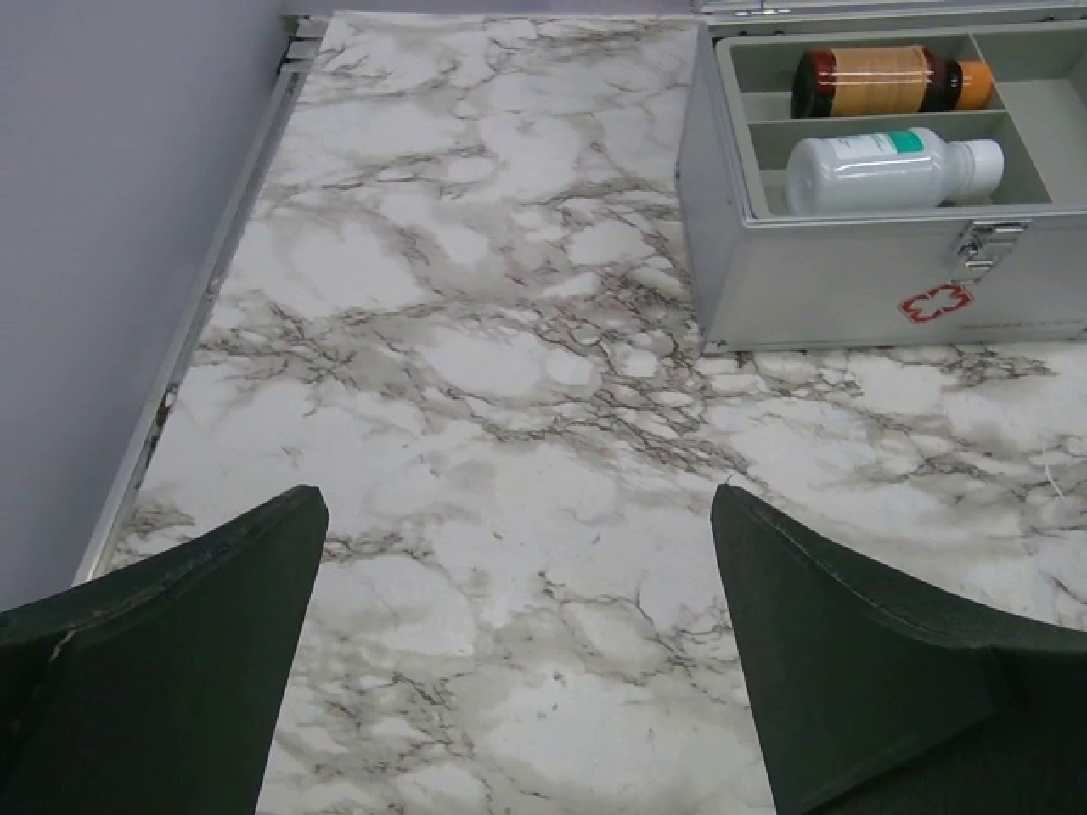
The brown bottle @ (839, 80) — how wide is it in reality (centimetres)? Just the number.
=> 3.5
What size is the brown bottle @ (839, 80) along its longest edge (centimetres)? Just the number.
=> 10.4
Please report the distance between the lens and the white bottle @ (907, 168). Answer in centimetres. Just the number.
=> 32.6
